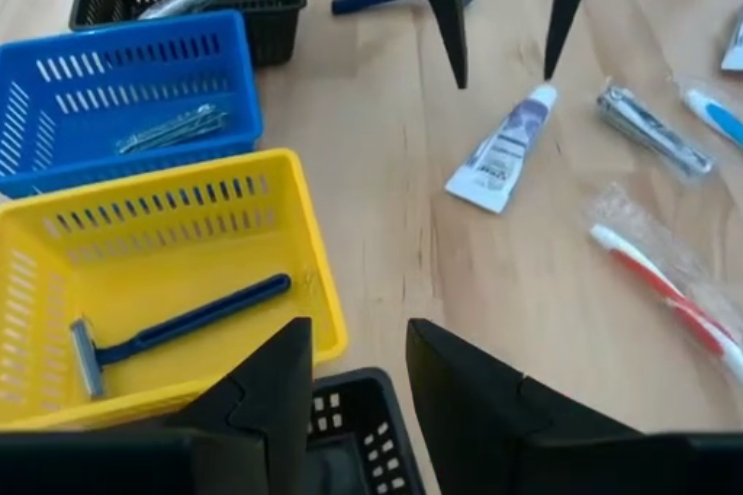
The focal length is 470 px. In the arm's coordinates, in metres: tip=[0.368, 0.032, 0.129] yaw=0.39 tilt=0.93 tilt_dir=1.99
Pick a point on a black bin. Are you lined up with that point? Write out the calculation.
Black bin: at (351, 423)
Going straight down, the gripper lands at: (354, 456)
Offset right in the picture ≈ 0.000 m
Offset up in the picture ≈ 0.012 m
Picture right, in the arm's axes = (cos(yaw), sin(yaw)) = (cos(0.39), sin(0.39)) = (0.925, 0.380)
Picture up, in the arm's axes = (-sin(yaw), cos(yaw)) = (-0.380, 0.925)
Move = offset right * picture right + offset up * picture up = 0.000 * (0.925, 0.380) + 0.012 * (-0.380, 0.925) = (-0.005, 0.011) m
Goal = tip + move = (0.368, 0.032) + (-0.005, 0.011) = (0.363, 0.043) m
Length of the move = sqrt((-0.005)^2 + 0.011^2) = 0.012 m
Lined up (within 0.02 m)? 0.012 < 0.02, so yes
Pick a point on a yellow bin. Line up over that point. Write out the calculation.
Yellow bin: at (26, 288)
Going straight down, the gripper lands at: (354, 456)
Offset right in the picture ≈ -0.158 m
Offset up in the picture ≈ 0.070 m
Picture right, in the arm's axes = (cos(yaw), sin(yaw)) = (cos(0.39), sin(0.39)) = (0.925, 0.380)
Picture up, in the arm's axes = (-sin(yaw), cos(yaw)) = (-0.380, 0.925)
Move = offset right * picture right + offset up * picture up = -0.158 * (0.925, 0.380) + 0.070 * (-0.380, 0.925) = (-0.173, 0.005) m
Goal = tip + move = (0.368, 0.032) + (-0.173, 0.005) = (0.195, 0.037) m
Length of the move = sqrt((-0.173)^2 + 0.005^2) = 0.173 m
Lined up to begin with (within 0.02 m)? 0.173 >= 0.02, so no
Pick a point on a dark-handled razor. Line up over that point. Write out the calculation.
Dark-handled razor: at (177, 322)
Going straight down, the gripper lands at: (354, 456)
Offset right in the picture ≈ -0.089 m
Offset up in the picture ≈ 0.064 m
Picture right, in the arm's axes = (cos(yaw), sin(yaw)) = (cos(0.39), sin(0.39)) = (0.925, 0.380)
Picture up, in the arm's axes = (-sin(yaw), cos(yaw)) = (-0.380, 0.925)
Move = offset right * picture right + offset up * picture up = -0.089 * (0.925, 0.380) + 0.064 * (-0.380, 0.925) = (-0.107, 0.025) m
Goal = tip + move = (0.368, 0.032) + (-0.107, 0.025) = (0.261, 0.057) m
Length of the move = sqrt((-0.107)^2 + 0.025^2) = 0.110 m
Lined up to begin with (within 0.02 m)? 0.110 >= 0.02, so no
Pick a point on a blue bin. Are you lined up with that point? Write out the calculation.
Blue bin: at (105, 83)
Going straight down, the gripper lands at: (354, 456)
Offset right in the picture ≈ -0.160 m
Offset up in the picture ≈ 0.231 m
Picture right, in the arm's axes = (cos(yaw), sin(yaw)) = (cos(0.39), sin(0.39)) = (0.925, 0.380)
Picture up, in the arm's axes = (-sin(yaw), cos(yaw)) = (-0.380, 0.925)
Move = offset right * picture right + offset up * picture up = -0.160 * (0.925, 0.380) + 0.231 * (-0.380, 0.925) = (-0.236, 0.153) m
Goal = tip + move = (0.368, 0.032) + (-0.236, 0.153) = (0.132, 0.185) m
Length of the move = sqrt((-0.236)^2 + 0.153^2) = 0.281 m
Lined up (within 0.02 m)? 0.281 >= 0.02, so no
